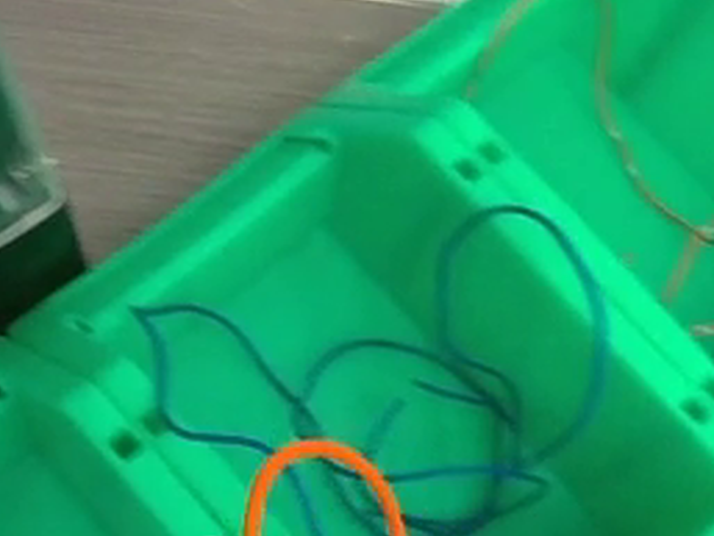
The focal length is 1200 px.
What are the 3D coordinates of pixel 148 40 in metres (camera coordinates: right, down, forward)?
(-0.073, -0.078, 0.425)

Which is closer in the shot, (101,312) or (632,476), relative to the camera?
(101,312)

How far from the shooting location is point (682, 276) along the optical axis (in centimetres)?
42.1

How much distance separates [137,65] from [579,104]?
157mm

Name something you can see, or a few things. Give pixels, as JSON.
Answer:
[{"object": "blue cable", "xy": [504, 354]}, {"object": "orange cable", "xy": [395, 531]}]

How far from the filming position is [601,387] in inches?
13.14

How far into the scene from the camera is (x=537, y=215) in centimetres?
33.1

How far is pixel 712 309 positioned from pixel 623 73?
89mm

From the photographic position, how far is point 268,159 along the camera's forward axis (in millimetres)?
369

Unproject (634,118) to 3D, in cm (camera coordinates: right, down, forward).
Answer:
(9.8, -5.2, 44.6)

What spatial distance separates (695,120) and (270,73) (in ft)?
0.482

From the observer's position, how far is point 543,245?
33.1 centimetres

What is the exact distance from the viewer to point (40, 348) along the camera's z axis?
0.317 metres

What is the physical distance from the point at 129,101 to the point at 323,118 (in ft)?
0.259

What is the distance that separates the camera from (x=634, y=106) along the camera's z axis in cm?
44.5

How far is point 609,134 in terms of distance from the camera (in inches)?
17.44
